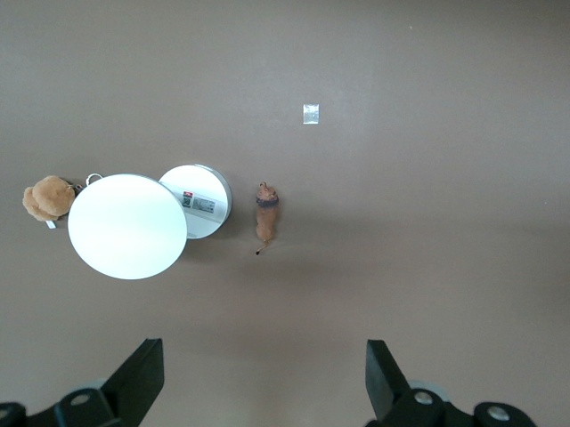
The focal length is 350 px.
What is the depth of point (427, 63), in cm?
52.2
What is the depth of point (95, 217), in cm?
35.5
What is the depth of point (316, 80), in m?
0.53
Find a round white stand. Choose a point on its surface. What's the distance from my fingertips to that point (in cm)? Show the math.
Where the fingertips would meet: at (266, 347), depth ≈ 16.4 cm
Round white stand: at (127, 221), depth ≈ 36.0 cm
Ahead = object depth - fingertip depth = 36.0 - 16.4 = 19.6 cm
Right of the fingertips ≈ -15.7 cm
Down from the fingertips ≈ -5.7 cm
Total distance = √(ahead² + right² + down²) = √(19.6² + (-15.7)² + (-5.7)²) = 25.8 cm
